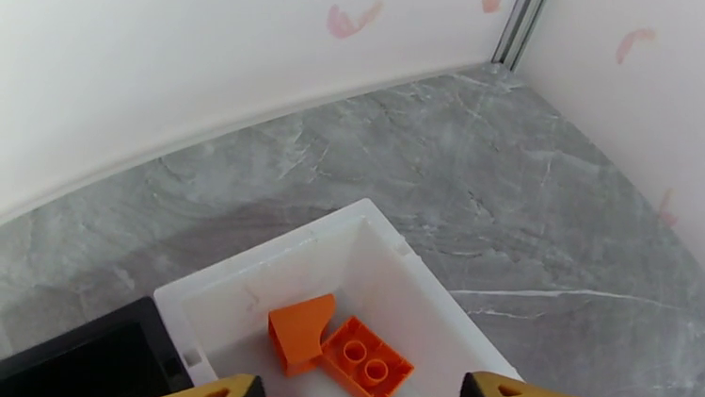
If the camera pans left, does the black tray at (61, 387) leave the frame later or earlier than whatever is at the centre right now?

later

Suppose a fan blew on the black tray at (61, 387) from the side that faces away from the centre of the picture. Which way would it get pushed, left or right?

right

